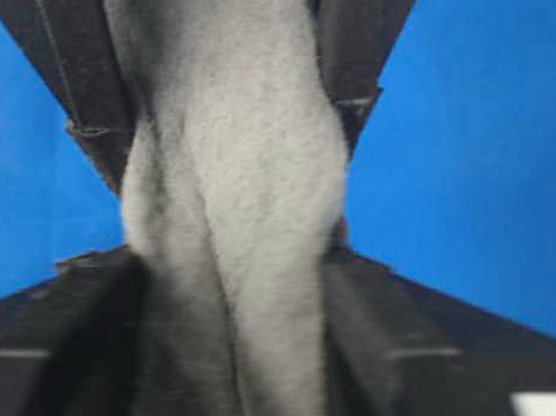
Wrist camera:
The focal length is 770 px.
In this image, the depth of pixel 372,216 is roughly 33.1cm.
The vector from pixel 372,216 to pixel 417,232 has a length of 2.0cm.
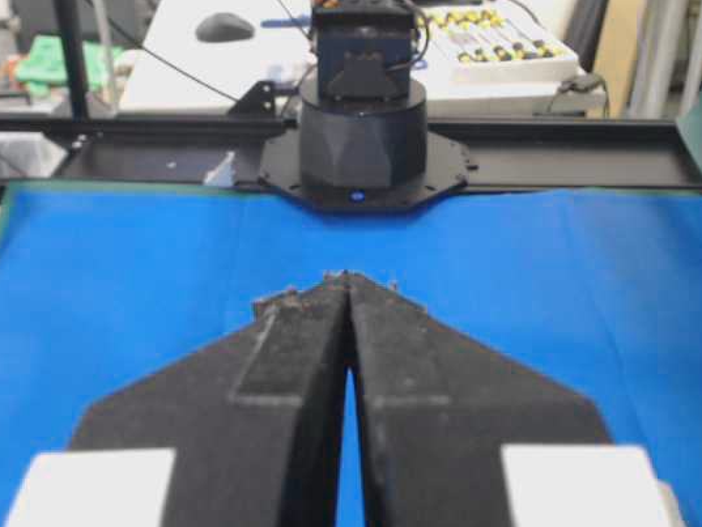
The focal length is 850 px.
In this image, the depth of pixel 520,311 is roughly 65.4cm.
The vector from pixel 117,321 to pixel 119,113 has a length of 43.8cm.
